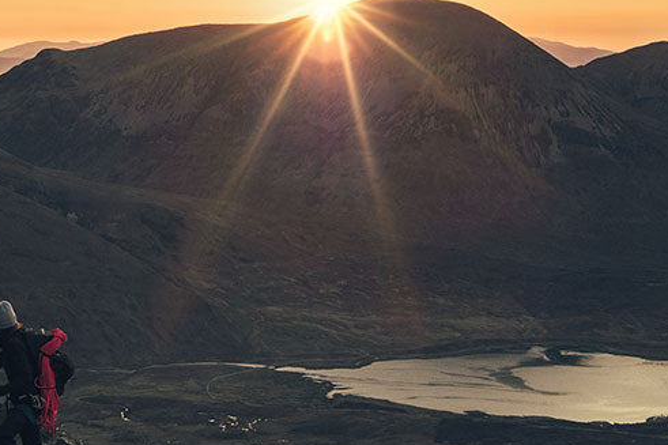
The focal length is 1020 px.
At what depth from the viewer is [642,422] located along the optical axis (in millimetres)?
59281

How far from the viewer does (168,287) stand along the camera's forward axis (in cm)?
7660

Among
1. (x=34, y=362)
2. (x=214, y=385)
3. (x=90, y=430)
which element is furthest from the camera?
(x=214, y=385)

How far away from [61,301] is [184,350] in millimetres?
9246

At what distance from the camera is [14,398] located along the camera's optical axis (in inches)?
522

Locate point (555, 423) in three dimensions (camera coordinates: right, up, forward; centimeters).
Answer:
(1138, -1050, 5672)

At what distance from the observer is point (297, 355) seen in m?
75.1

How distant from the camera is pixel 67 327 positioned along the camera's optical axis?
68267mm

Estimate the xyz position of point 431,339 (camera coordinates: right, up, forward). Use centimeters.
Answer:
(734, -905, 8227)

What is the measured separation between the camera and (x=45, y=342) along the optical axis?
13472mm

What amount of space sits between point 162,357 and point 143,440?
19.4m

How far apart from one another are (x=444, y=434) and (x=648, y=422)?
39.3 feet

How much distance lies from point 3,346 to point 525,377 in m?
62.4

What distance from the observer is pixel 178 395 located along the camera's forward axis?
60253 millimetres

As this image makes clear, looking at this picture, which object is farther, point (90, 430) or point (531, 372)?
point (531, 372)

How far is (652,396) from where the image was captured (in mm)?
68051

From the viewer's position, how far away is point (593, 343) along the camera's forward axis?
83.8 m

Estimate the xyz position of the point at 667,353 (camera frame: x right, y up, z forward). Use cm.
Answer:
(2448, -962, 8160)

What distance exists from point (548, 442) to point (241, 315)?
1284 inches

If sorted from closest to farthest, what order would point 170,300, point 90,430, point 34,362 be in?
point 34,362 → point 90,430 → point 170,300

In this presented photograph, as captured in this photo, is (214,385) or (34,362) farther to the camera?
(214,385)

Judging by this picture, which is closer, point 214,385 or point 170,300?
point 214,385

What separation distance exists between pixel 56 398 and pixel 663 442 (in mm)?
44924
